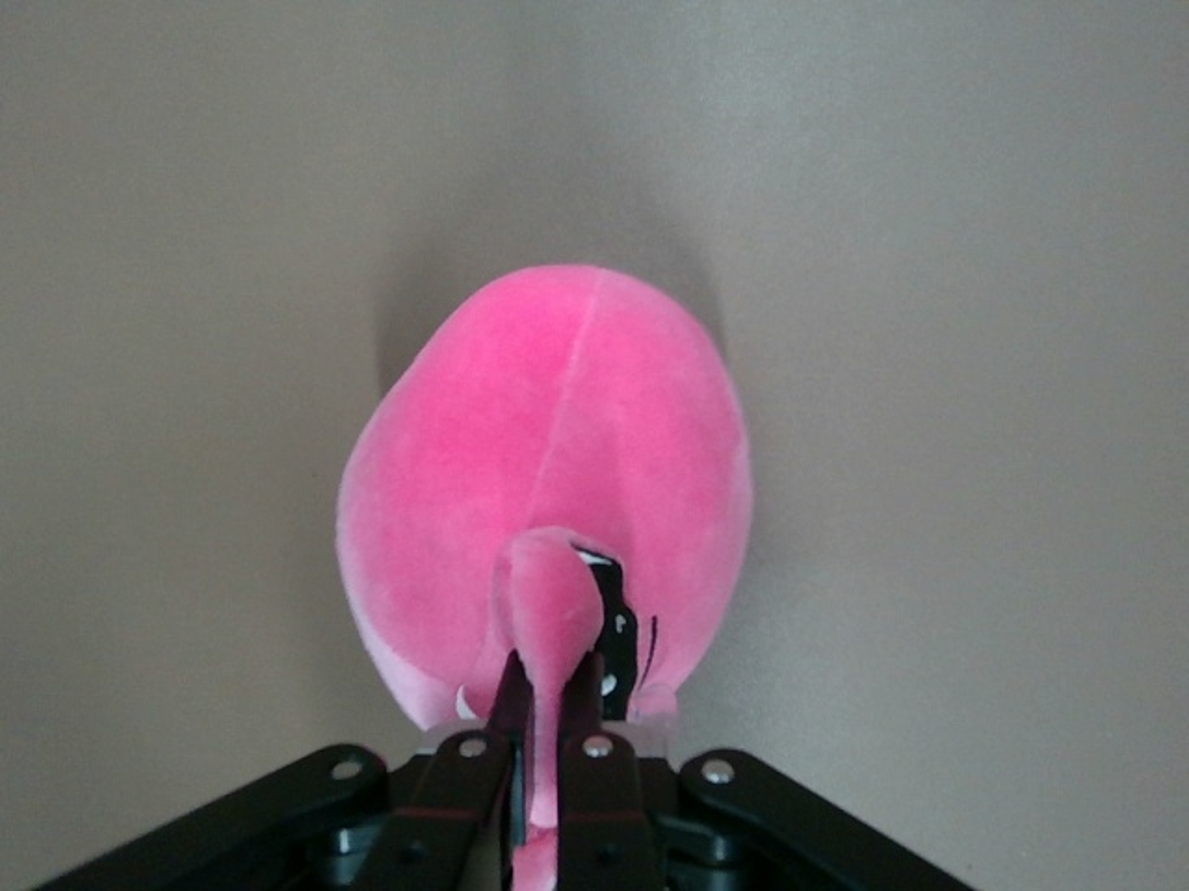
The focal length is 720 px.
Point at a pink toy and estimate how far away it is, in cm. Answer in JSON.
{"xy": [563, 431], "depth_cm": 20.7}
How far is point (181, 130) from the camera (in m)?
0.32
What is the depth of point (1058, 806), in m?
0.35
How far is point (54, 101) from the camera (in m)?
0.32
